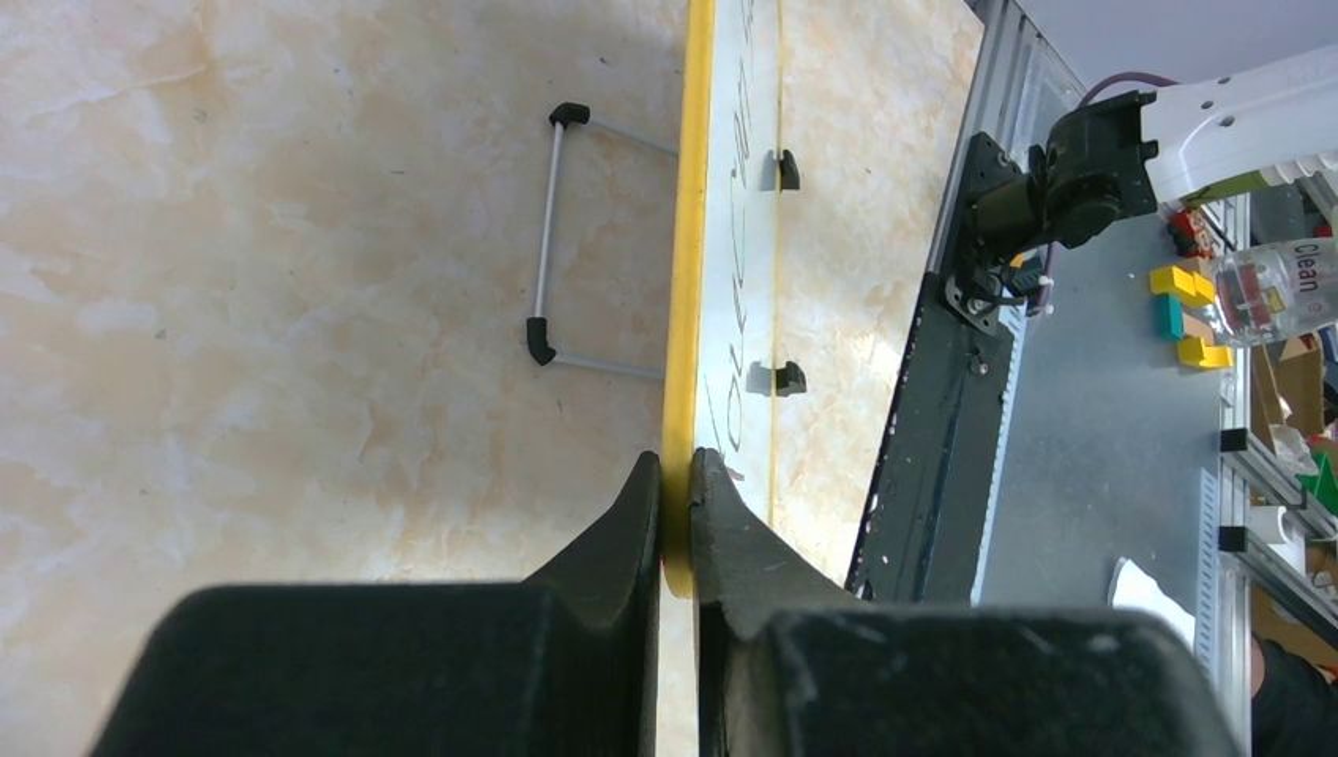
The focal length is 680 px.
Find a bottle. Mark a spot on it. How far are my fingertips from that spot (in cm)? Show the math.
Where the fingertips would meet: at (680, 467), depth ≈ 14.9 cm
Bottle: at (1275, 279), depth ≈ 79.0 cm
Ahead = object depth - fingertip depth = 79.0 - 14.9 = 64.1 cm
Right of the fingertips ≈ 69.8 cm
Down from the fingertips ≈ -13.5 cm
Distance = √(ahead² + right² + down²) = √(64.1² + 69.8² + (-13.5)²) = 95.7 cm
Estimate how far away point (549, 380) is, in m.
0.37
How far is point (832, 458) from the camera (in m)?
0.47
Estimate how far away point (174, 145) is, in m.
0.29
